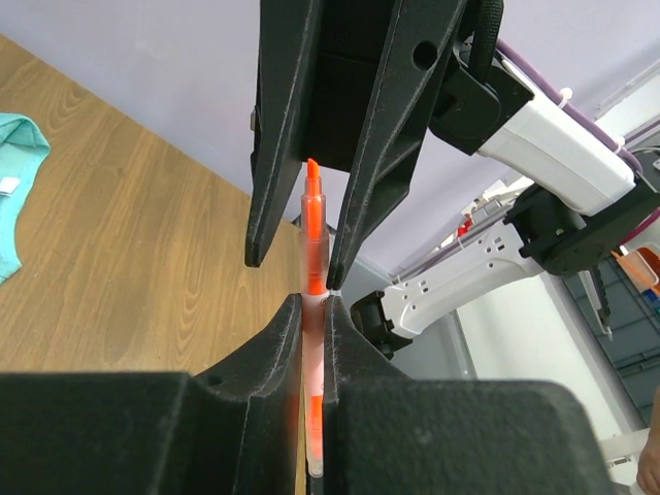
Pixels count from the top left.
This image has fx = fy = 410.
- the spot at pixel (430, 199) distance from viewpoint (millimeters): 827
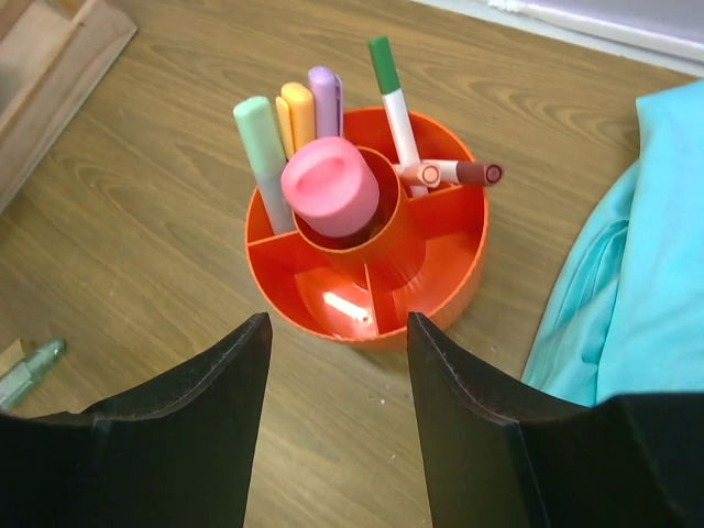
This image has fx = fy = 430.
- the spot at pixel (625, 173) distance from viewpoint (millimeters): 298
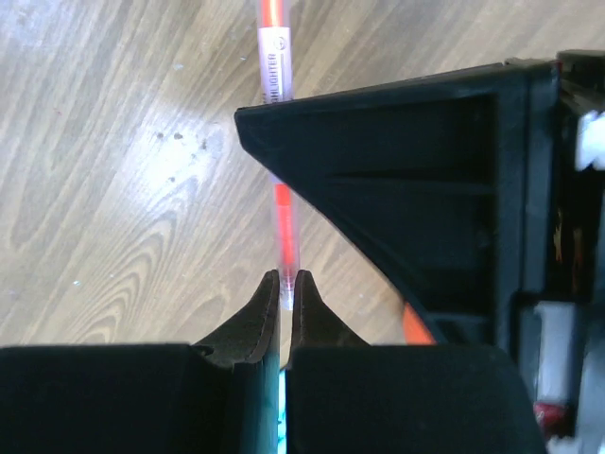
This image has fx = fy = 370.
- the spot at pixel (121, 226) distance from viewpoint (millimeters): 255
